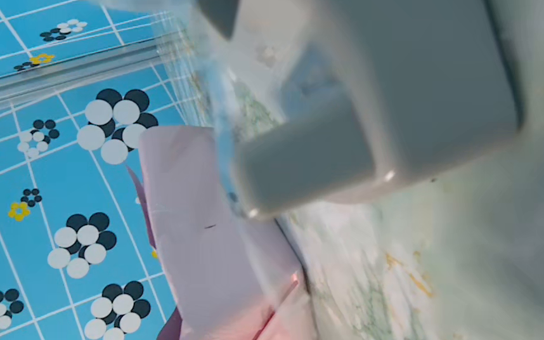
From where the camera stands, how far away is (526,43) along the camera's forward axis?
0.055 m

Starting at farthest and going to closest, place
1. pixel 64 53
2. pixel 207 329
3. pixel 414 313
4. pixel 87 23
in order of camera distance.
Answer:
pixel 64 53, pixel 87 23, pixel 207 329, pixel 414 313

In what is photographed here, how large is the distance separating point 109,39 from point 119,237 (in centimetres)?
35.7

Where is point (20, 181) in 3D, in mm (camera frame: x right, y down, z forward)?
(-444, 18, 904)

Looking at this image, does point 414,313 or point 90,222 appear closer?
point 414,313

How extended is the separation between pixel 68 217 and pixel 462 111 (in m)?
0.944

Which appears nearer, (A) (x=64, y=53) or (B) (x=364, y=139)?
(B) (x=364, y=139)

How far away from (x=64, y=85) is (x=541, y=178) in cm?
96.9

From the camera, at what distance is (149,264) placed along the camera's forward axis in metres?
0.922

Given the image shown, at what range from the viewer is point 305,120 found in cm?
6.2

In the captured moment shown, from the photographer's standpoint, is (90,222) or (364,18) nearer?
(364,18)

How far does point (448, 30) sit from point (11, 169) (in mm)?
977

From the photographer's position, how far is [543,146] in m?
0.059

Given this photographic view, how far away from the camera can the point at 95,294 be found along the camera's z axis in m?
0.903

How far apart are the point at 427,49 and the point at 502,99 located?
14 millimetres

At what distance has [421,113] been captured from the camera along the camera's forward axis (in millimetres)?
57

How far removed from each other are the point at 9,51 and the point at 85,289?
41.3 centimetres

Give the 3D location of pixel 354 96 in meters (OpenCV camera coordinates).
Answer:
(0.012, -0.010, 0.058)

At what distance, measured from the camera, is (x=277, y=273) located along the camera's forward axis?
280 mm

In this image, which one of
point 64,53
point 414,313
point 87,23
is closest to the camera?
point 414,313

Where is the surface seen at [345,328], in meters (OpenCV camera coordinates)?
(0.043, 0.083, 0.234)

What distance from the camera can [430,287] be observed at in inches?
4.55

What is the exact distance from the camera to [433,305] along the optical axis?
0.118 meters
